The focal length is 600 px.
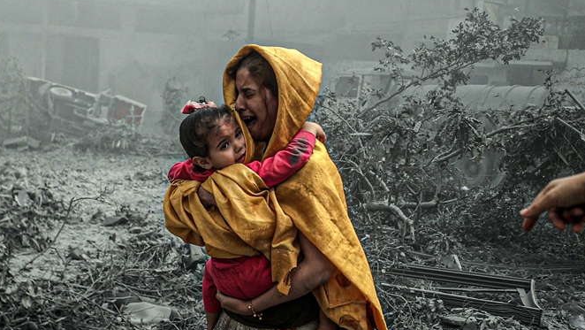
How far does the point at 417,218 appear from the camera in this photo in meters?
4.99

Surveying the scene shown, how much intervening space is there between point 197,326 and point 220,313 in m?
2.02

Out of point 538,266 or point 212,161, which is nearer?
point 212,161

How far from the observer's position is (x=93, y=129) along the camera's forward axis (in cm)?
1253

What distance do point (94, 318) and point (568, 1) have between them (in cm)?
407

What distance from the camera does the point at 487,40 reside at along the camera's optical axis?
485cm

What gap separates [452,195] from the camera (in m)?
5.11

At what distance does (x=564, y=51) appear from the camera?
14.7ft

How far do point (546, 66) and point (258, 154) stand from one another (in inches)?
134

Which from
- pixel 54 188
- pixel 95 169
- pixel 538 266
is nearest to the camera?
pixel 538 266

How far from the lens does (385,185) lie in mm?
4956

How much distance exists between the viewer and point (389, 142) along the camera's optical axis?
5041mm

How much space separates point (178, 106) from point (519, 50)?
10037mm

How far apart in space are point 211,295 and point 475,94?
3489 mm

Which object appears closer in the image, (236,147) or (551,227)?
(236,147)

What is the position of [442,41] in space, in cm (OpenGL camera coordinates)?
(126, 105, -518)

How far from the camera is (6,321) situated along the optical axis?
3712mm

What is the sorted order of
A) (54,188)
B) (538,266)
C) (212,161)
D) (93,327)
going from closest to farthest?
1. (212,161)
2. (93,327)
3. (538,266)
4. (54,188)

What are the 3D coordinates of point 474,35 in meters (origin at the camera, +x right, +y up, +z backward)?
(1.46, 1.03, -4.92)

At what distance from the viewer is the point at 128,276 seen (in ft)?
15.7

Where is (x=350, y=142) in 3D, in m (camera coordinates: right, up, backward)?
(0.48, 0.18, -5.07)

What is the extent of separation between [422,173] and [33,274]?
11.0 ft

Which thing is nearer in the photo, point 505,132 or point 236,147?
point 236,147
